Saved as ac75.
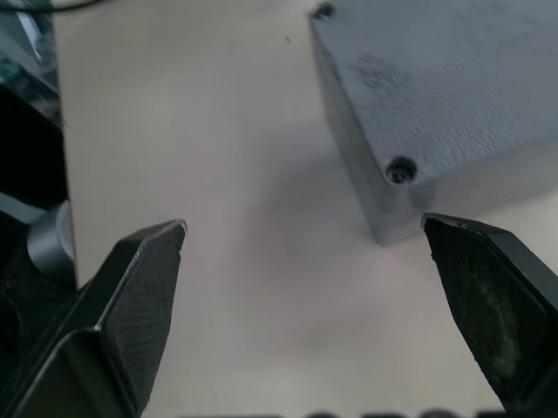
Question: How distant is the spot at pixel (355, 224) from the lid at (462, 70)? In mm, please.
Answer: 70 millimeters

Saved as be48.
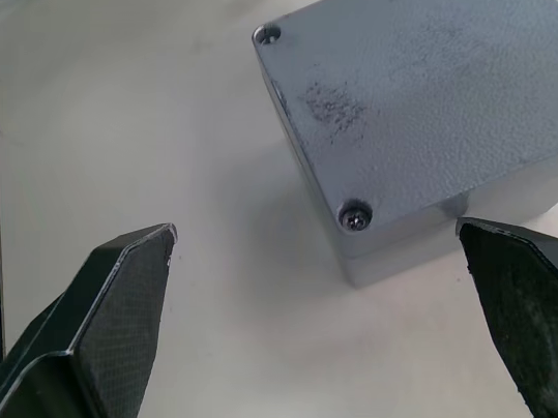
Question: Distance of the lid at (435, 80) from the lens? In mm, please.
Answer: 105 millimeters

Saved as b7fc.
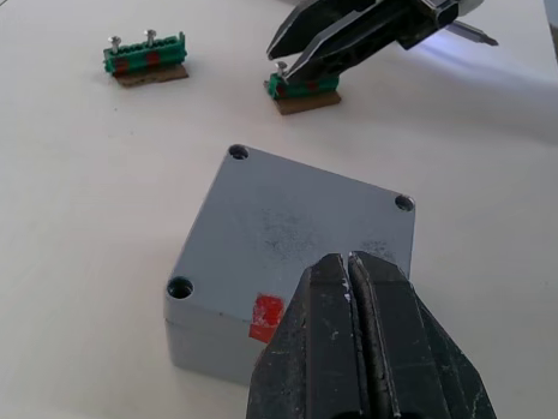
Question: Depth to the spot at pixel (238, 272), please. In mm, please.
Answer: 135 millimeters

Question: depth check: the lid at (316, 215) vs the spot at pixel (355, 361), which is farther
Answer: the lid at (316, 215)

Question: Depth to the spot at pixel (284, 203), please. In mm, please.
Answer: 156 millimeters

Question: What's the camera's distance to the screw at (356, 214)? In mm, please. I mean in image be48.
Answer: 96 millimeters

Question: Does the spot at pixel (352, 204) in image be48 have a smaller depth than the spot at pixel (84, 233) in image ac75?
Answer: yes

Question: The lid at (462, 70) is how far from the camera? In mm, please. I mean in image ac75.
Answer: 97 millimeters

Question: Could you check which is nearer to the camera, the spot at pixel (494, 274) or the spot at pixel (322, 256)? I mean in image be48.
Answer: the spot at pixel (494, 274)

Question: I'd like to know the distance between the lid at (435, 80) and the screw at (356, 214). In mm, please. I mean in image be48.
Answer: 42 millimeters

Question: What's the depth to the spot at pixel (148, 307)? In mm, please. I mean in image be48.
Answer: 83 millimeters

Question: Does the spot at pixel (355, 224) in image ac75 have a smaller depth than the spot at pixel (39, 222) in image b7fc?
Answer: yes

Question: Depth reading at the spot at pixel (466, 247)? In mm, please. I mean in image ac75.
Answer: 79 millimeters

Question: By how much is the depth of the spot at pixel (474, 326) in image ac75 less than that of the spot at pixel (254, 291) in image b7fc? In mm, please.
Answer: 56 millimeters

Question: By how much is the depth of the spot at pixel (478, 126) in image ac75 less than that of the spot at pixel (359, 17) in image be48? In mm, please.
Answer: 28 millimeters

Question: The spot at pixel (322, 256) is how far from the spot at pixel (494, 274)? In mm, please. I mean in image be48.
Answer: 79 millimeters

